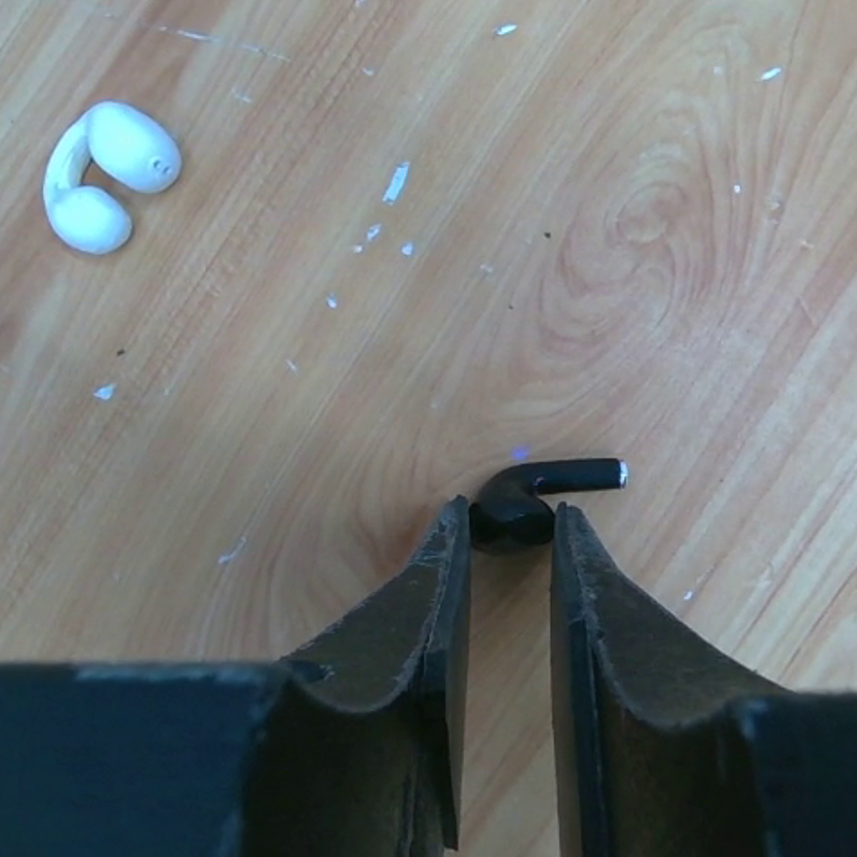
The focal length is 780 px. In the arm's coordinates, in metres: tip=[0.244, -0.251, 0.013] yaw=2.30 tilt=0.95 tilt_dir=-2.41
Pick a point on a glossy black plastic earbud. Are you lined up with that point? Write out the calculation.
Glossy black plastic earbud: pixel (511, 515)
Spot straight below the gripper: (515, 522)
Error right in the picture ≈ -0.001 m
Error up in the picture ≈ 0.001 m
Picture right, in the arm's axes = (cos(yaw), sin(yaw)) = (cos(2.30), sin(2.30)) = (-0.666, 0.746)
Picture up, in the arm's axes = (-sin(yaw), cos(yaw)) = (-0.746, -0.666)
Move = error right · picture right + error up · picture up = -0.001 · (-0.666, 0.746) + 0.001 · (-0.746, -0.666) = (0.000, -0.001) m
Target = tip + move = (0.244, -0.251) + (0.000, -0.001) = (0.244, -0.252) m
Length of the move = √(0.000² + (-0.001)²) = 0.001 m
Lined up (within 0.02 m)? 0.001 < 0.02, so yes
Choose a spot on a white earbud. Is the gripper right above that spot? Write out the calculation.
White earbud: pixel (118, 136)
Spot straight below the gripper: (515, 522)
Error right in the picture ≈ -0.073 m
Error up in the picture ≈ 0.070 m
Picture right, in the arm's axes = (cos(yaw), sin(yaw)) = (cos(2.30), sin(2.30)) = (-0.666, 0.746)
Picture up, in the arm's axes = (-sin(yaw), cos(yaw)) = (-0.746, -0.666)
Move = error right · picture right + error up · picture up = -0.073 · (-0.666, 0.746) + 0.070 · (-0.746, -0.666) = (-0.004, -0.101) m
Target = tip + move = (0.244, -0.251) + (-0.004, -0.101) = (0.240, -0.352) m
Length of the move = √((-0.004)² + (-0.101)²) = 0.101 m
Lined up (within 0.02 m)? 0.101 ≥ 0.02, so no
